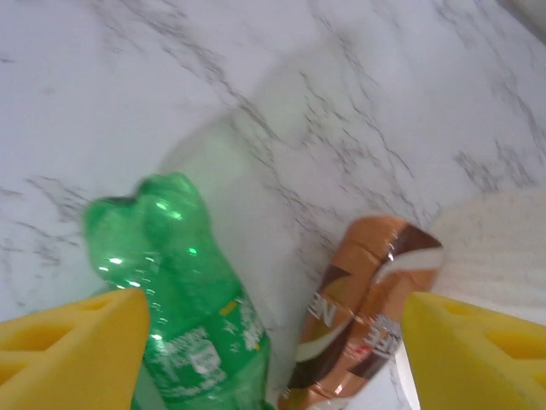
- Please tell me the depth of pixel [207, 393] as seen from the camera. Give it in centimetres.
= 14.9
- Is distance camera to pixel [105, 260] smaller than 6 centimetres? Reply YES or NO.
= NO
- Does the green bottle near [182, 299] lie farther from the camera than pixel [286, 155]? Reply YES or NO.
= NO
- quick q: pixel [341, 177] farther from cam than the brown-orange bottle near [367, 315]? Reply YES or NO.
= YES
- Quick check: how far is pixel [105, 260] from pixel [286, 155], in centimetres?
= 13.5
